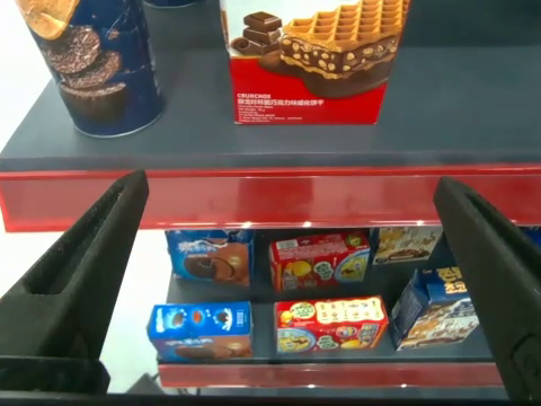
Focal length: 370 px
Question: Kindly provide the distance between the can @ (89, 33) and the red wafer box @ (333, 323). In inches, please. Return JSON.
Answer: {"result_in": 17.1}

Question: Is the red wafer box @ (333, 323) or the can @ (89, 33) the nearer one? Return JSON.
Answer: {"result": "can"}

Question: What does the red wafer box @ (333, 323) measure lengthwise in inches? Return JSON.
Answer: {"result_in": 6.0}

